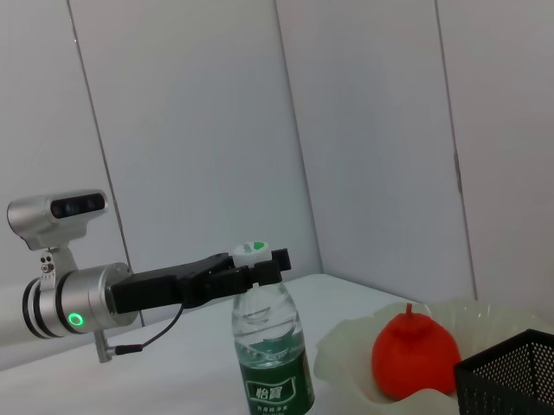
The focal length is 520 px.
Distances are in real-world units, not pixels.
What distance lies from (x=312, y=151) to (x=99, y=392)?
513 mm

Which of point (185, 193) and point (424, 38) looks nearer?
point (424, 38)

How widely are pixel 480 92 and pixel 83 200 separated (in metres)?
0.42

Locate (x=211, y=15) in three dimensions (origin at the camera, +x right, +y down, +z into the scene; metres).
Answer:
(-0.118, -0.322, 0.879)

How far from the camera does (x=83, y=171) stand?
81.5 centimetres

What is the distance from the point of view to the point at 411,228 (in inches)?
28.71

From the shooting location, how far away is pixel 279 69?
941mm

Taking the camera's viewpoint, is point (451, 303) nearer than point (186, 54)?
Yes

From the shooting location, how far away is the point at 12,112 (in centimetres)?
76.7

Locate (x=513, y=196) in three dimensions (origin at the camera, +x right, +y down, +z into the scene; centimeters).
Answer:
(24.3, -1.2, 55.7)

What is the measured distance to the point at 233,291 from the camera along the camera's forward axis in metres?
0.43

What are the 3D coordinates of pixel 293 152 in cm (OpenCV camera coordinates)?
(1.9, -10.4, 96.9)

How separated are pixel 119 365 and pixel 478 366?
21.14 inches

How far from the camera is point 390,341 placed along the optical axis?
50.4 cm

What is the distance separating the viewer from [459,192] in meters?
0.63

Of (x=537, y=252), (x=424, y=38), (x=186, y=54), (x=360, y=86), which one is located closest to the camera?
(x=537, y=252)

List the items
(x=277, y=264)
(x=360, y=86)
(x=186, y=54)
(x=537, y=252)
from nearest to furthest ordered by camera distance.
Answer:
(x=277, y=264) < (x=537, y=252) < (x=360, y=86) < (x=186, y=54)

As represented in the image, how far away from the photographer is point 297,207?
0.98 m

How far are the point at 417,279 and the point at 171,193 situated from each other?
419mm

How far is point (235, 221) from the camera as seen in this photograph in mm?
933

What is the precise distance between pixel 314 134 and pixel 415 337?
0.49 m

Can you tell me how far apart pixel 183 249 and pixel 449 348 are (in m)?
0.52

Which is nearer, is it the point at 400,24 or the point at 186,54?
the point at 400,24
